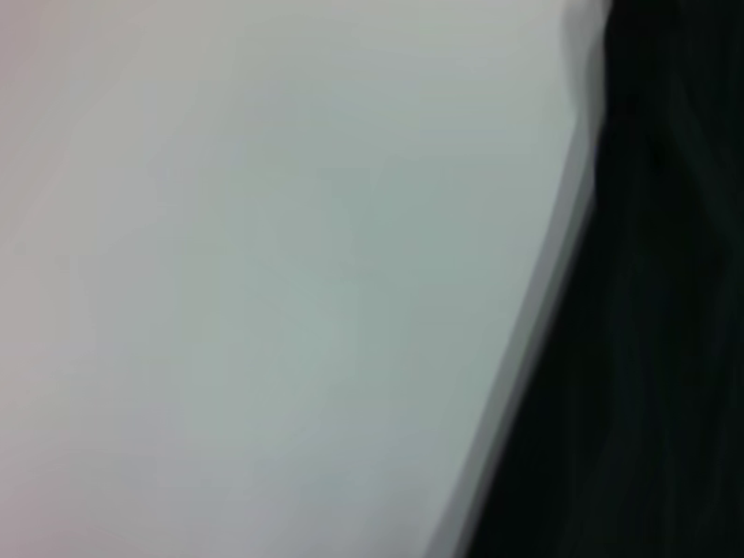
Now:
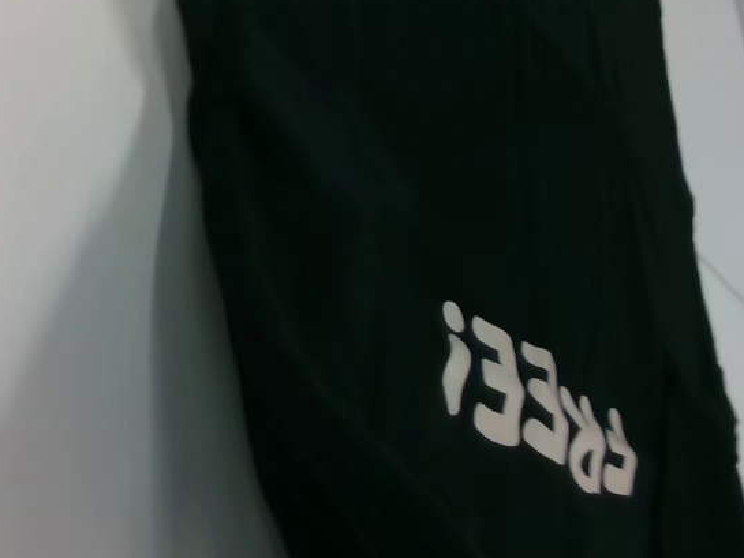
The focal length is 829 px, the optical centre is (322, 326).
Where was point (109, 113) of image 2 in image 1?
[550, 127]
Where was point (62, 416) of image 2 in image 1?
[489, 360]
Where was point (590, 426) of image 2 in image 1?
out of view
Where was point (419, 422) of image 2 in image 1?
[741, 459]
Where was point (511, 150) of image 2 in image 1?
out of view
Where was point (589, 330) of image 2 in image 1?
out of view
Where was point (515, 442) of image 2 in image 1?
out of view
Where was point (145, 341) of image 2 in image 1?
[548, 319]
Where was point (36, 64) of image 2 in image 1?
[510, 78]
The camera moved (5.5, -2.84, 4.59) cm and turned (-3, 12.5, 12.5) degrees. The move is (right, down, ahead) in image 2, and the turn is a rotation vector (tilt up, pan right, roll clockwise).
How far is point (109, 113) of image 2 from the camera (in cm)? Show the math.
Match in image 1: (550, 127)
Lens distortion: small
With the camera's turn undone = (550, 127) rotated by (3, -12.5, -12.5) degrees = (315, 62)
Shift in x = 315 - 109 = 206 px
Pixels from centre = 315 - 322 = -7 px
Depth = (focal length * move right - pixels from centre * move ahead) / shift = (829 * 5.5 - (-7) * 4.59) / 206 = (4559.5 - (-32.13)) / 206 = 4591.63 / 206 = 22.3 cm
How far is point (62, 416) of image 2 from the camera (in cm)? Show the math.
Match in image 1: (489, 360)
Lens distortion: small
With the camera's turn undone = (489, 360) rotated by (3, -12.5, -12.5) degrees = (306, 300)
Shift in x = 306 - 62 = 244 px
Pixels from centre = 306 - 322 = -16 px
Depth = (focal length * move right - pixels from centre * move ahead) / shift = (829 * 5.5 - (-16) * 4.59) / 244 = (4559.5 - (-73.44)) / 244 = 4632.94 / 244 = 19.0 cm
